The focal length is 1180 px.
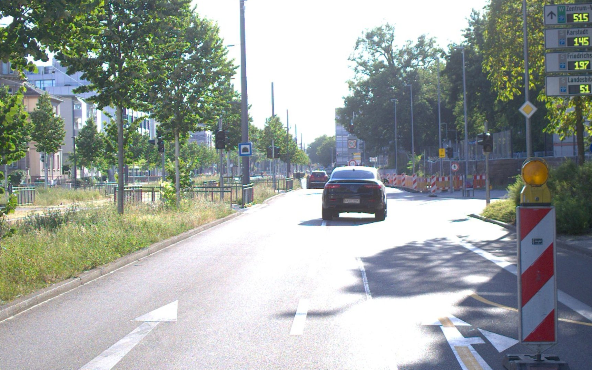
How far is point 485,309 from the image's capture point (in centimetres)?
1359

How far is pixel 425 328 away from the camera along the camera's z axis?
11.9m

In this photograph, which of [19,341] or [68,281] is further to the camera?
[68,281]

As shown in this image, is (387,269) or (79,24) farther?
(387,269)

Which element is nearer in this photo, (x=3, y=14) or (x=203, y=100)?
(x=3, y=14)

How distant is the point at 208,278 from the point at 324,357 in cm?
736

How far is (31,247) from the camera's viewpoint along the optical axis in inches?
714

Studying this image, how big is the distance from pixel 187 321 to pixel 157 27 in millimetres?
15861

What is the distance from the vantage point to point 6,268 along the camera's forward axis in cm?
1532

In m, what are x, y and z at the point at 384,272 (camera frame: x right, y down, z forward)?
(1.38, 1.35, 18.37)

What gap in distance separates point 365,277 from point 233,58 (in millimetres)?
19830

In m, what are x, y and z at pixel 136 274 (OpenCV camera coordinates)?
(-2.39, 1.33, 17.72)

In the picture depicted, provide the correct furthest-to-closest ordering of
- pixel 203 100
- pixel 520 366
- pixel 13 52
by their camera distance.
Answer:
1. pixel 203 100
2. pixel 13 52
3. pixel 520 366

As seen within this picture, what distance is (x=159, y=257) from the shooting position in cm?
2075

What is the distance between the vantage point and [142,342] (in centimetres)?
1081

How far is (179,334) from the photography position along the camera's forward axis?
11353mm

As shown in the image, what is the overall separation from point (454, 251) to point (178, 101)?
48.8 feet

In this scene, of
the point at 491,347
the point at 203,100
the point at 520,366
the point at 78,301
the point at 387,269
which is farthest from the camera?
the point at 203,100

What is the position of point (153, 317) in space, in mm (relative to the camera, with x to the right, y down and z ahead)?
(-1519, 1404, 12604)

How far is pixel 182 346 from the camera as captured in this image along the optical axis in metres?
10.6

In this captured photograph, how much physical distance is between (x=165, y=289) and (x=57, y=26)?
4.10m

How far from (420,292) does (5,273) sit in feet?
17.2

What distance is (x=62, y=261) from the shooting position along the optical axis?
16.3m
